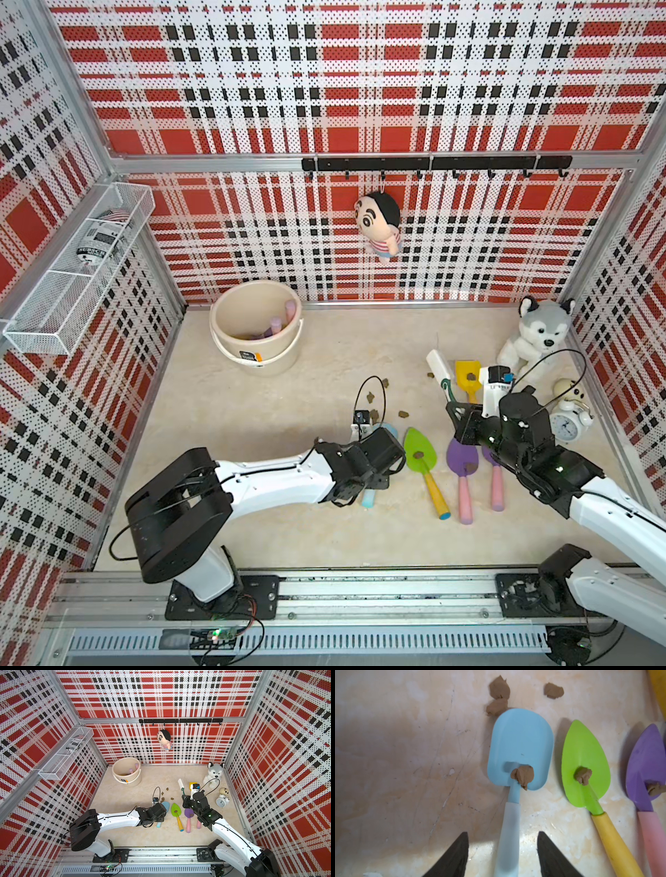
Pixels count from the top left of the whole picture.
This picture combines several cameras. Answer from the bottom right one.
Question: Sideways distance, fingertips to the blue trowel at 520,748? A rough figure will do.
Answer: right 2 centimetres

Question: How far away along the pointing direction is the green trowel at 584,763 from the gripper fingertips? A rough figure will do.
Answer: 8 centimetres

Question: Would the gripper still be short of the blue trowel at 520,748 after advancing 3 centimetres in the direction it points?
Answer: yes

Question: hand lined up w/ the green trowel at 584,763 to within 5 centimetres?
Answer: no

